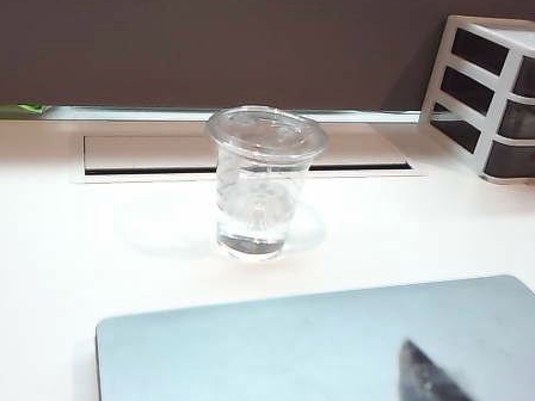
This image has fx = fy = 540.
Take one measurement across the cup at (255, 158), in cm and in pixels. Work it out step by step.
Physical size ≈ 12.2 cm
Endpoints: (219, 243), (277, 108)
Apparent size = √((277 − 219)² + (243 − 108)²) = 147 px
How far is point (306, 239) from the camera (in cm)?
48.0
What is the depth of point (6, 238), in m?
0.434
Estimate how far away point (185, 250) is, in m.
0.446
